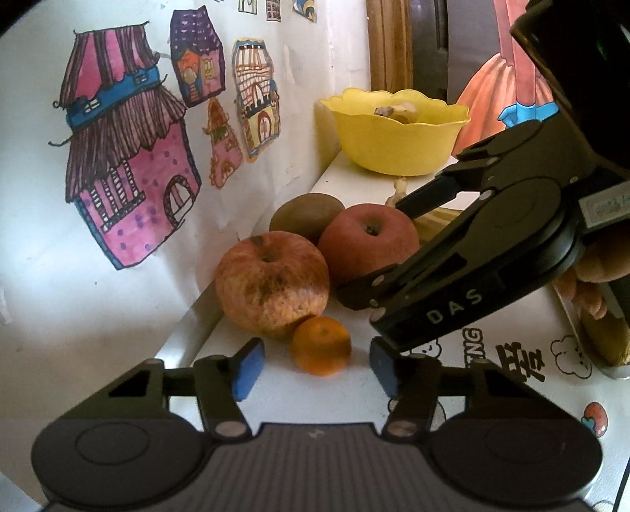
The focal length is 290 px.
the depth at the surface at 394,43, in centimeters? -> About 38cm
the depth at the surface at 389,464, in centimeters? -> About 5cm
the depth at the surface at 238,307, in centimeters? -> About 15cm
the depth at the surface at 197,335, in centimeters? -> About 17cm
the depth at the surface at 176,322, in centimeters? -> About 14cm
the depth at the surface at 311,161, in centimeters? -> About 38cm
